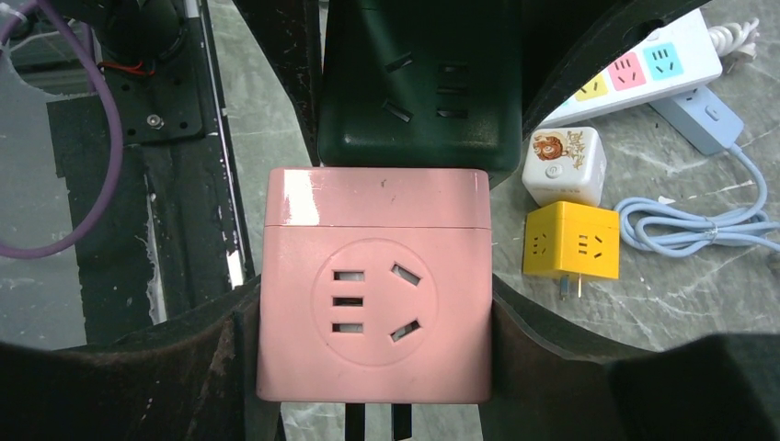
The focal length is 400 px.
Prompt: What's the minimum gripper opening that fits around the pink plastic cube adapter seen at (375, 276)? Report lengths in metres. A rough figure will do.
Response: approximately 0.06 m

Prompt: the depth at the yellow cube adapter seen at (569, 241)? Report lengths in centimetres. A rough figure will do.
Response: approximately 33 cm

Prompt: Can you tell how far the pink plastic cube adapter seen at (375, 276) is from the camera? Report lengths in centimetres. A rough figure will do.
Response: approximately 10 cm

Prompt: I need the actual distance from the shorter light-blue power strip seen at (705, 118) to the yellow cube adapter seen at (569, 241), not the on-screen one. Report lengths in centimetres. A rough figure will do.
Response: approximately 24 cm

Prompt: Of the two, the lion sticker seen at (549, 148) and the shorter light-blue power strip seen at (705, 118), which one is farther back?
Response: the shorter light-blue power strip

